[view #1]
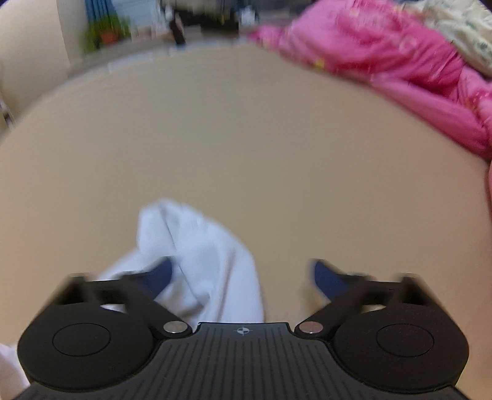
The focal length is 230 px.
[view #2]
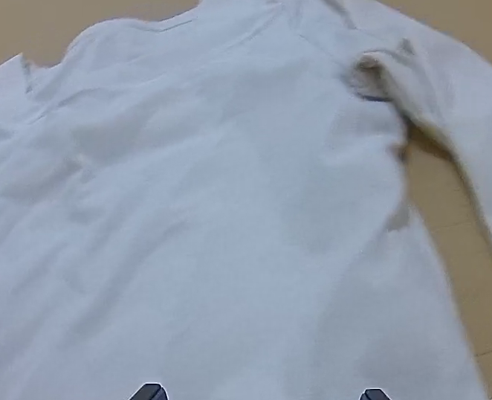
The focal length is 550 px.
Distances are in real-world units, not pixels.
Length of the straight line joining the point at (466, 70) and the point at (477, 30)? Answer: Around 10 centimetres, point to point.
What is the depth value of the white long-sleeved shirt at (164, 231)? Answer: I'd say 31 centimetres.
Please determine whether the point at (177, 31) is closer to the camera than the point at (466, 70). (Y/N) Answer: N.
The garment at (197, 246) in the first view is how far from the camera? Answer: About 16 centimetres.
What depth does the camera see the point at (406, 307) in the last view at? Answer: 22 centimetres, roughly.
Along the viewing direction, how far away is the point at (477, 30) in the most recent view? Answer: I'd say 38 centimetres.
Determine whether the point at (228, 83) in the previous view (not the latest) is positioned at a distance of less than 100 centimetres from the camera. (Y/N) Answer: Y.
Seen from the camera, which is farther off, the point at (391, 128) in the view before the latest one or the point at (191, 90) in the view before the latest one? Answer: The point at (191, 90) in the view before the latest one is deeper.
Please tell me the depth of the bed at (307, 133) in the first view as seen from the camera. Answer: Maybe 32 centimetres.
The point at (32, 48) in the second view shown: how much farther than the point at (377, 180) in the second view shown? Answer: The point at (32, 48) in the second view shown is farther by 30 centimetres.
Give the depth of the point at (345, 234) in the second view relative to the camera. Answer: Its depth is about 26 centimetres.
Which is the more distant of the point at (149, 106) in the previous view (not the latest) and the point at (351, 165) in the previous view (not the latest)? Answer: I think the point at (149, 106) in the previous view (not the latest).
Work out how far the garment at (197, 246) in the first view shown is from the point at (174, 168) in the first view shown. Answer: Around 13 centimetres, point to point.
